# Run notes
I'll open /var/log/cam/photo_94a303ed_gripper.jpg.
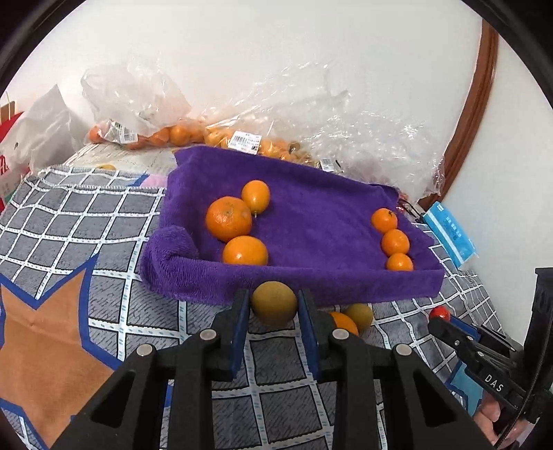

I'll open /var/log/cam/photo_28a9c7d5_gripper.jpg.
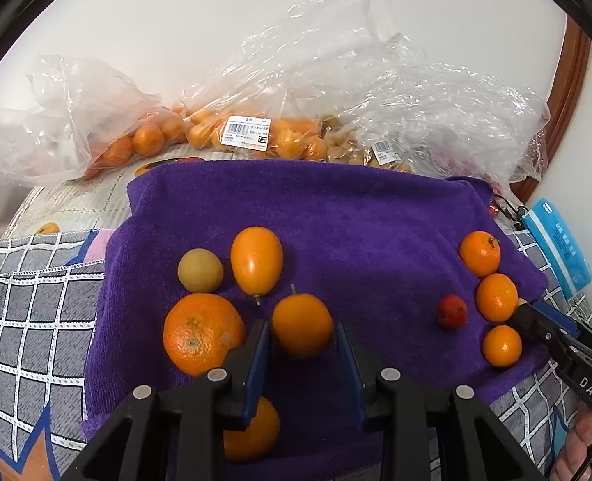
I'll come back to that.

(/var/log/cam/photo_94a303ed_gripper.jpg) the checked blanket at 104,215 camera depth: 165 millimetres
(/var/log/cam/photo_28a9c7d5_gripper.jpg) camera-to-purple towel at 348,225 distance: 209 millimetres
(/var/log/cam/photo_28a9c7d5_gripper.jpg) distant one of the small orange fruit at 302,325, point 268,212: Point 268,212
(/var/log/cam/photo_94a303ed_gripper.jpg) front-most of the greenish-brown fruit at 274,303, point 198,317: The greenish-brown fruit at 274,303
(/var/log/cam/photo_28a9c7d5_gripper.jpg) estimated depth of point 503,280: 151 millimetres
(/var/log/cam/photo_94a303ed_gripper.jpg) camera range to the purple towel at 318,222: 263 millimetres
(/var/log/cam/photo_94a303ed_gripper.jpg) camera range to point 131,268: 132 millimetres
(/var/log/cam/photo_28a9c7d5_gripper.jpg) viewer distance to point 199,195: 180 millimetres
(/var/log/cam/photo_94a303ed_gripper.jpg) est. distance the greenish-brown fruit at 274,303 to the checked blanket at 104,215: 191 millimetres
